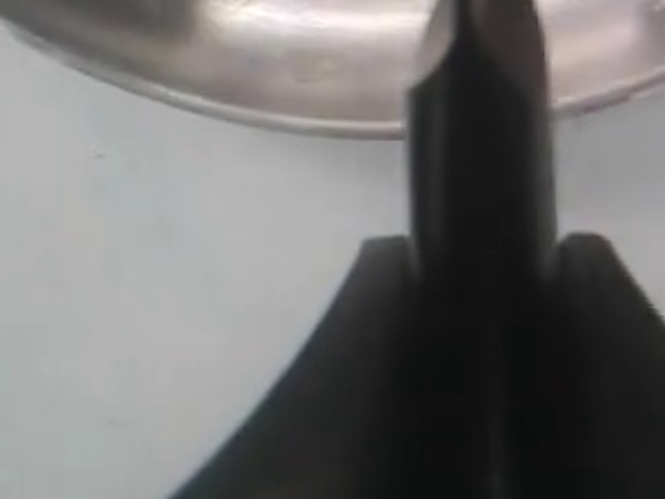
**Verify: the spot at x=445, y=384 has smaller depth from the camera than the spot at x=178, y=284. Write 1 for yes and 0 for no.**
1

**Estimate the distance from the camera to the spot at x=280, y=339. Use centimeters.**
24.1

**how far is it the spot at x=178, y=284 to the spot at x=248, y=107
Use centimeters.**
4.8

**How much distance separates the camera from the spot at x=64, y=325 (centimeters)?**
26.0

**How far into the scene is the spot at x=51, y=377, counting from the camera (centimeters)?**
26.8

